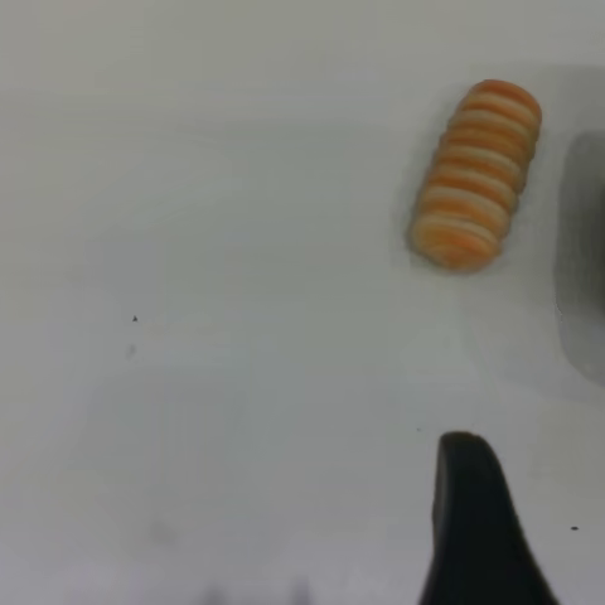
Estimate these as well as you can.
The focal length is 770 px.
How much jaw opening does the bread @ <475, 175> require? 6.4 centimetres, roughly.
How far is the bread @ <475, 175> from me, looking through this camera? About 50.8 centimetres from the camera.
